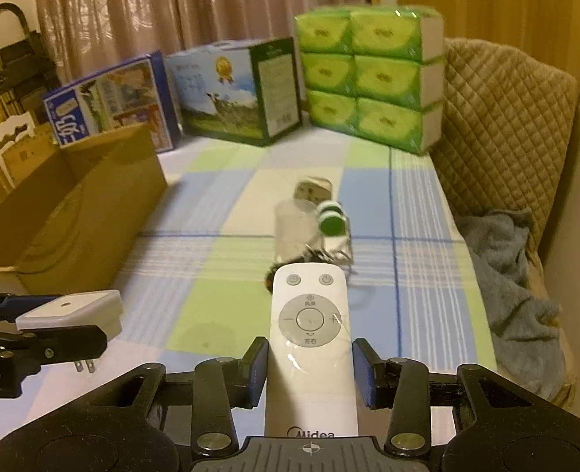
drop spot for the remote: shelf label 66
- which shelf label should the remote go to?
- shelf label 66
- What depth does the camera see pixel <416, 29> at? I need it in inches. Round it.
- 16 in
- Give the 3D distance separating pixel <416, 29> and the white remote seen at <308, 340>. I need it in inches. Round it.
- 19 in
- Quick one: depth of the white remote seen at <308, 340>? I need it in inches. Round it.
- 6 in
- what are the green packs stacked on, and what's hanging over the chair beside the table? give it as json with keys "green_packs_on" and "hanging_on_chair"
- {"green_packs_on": "table", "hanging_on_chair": "grey cloth"}
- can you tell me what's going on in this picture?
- a black gripper is at a white remote in front of a table with a checked cloth, which has boxes, a stack of green packs and a few small items on it, with a quilted chair to the right.
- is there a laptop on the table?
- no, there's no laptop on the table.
